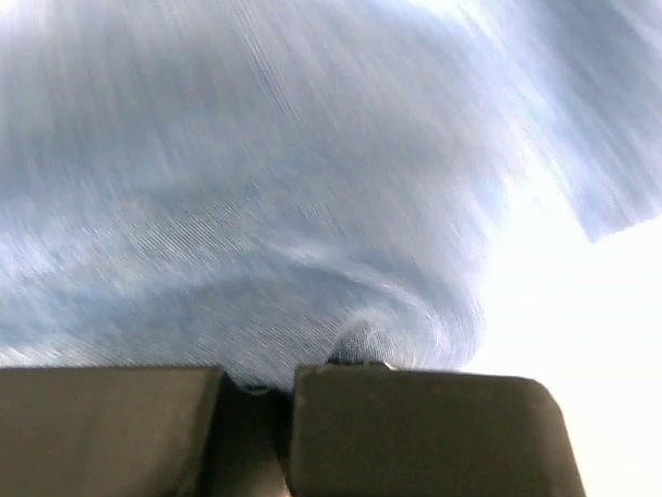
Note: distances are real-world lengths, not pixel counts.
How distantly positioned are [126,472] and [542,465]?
29 mm

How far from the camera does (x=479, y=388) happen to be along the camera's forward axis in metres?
0.033

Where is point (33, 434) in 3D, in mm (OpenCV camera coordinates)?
(-22, 14, 31)

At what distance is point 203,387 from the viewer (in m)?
0.035

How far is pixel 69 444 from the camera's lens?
30 millimetres

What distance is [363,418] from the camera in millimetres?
32

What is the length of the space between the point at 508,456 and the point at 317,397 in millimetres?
14

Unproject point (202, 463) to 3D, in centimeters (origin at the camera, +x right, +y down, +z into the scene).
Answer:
(-1.0, 1.7, 3.4)

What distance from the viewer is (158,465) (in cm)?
3.0

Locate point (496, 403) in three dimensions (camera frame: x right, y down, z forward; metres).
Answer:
(0.013, 0.012, 0.032)

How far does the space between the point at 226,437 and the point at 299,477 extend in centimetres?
1.5

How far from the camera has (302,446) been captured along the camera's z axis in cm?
3.1

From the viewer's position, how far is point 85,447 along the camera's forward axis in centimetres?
3.0

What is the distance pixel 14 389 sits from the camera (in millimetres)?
33

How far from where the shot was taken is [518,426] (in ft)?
0.103
